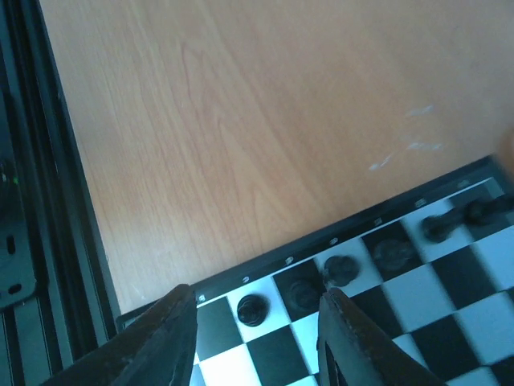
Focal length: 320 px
Query: What lateral offset separates the small black-and-white checked chessboard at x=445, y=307 from the gripper's fingertips (centimetres)?
Result: 11.3 centimeters to the right
Query: Based on the wrist camera, what up or down move of the end effector aligns it with the small black-and-white checked chessboard (centimetres)?
Result: 7.4 centimeters down
Query: Ignoring left-right and up-down, how far ahead of the fingers along the approach axis is the small black-and-white checked chessboard (centimetres)?
Result: 7.2 centimeters
